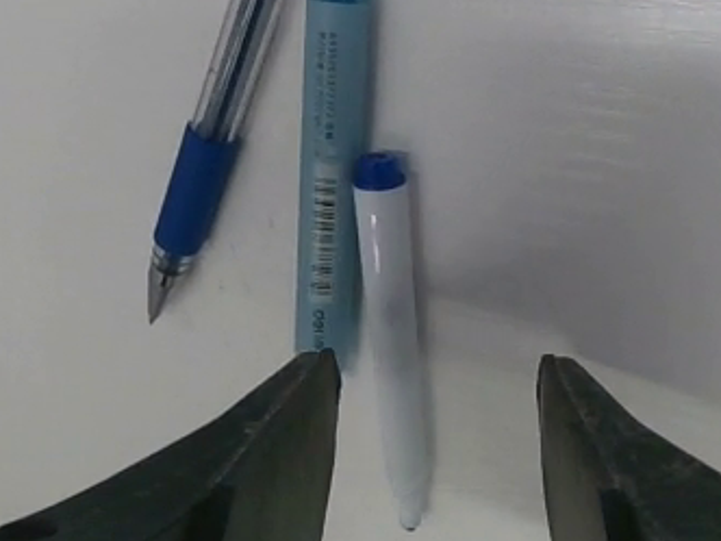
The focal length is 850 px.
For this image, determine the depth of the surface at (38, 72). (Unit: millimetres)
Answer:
197 mm
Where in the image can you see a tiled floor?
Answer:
not in this picture
